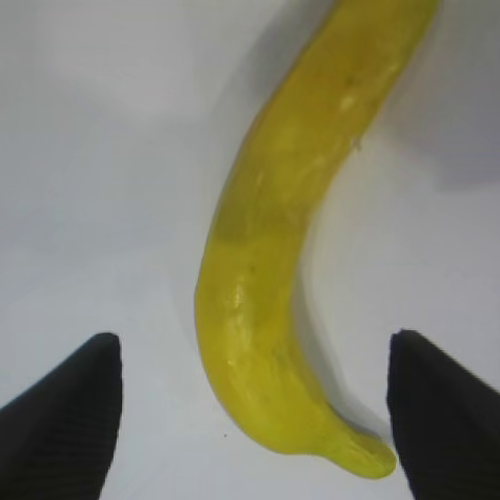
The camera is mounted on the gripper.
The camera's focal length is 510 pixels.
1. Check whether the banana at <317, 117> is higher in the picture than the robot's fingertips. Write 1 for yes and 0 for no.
1
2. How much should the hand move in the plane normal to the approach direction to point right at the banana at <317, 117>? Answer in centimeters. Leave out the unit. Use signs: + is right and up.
+2.1, +4.8
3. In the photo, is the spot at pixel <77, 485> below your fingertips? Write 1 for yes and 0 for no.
1
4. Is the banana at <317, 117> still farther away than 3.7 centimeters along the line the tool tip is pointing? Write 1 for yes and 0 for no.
1
